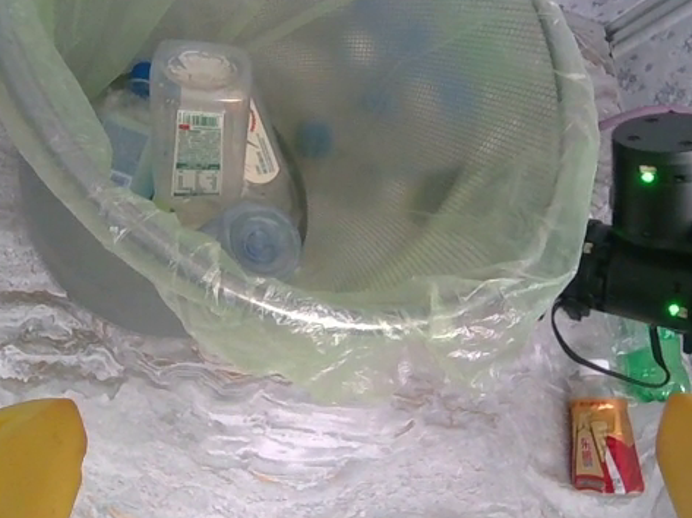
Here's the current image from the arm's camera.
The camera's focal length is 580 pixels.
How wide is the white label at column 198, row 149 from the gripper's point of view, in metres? 0.027 m
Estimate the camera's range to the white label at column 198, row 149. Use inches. 13.9 in
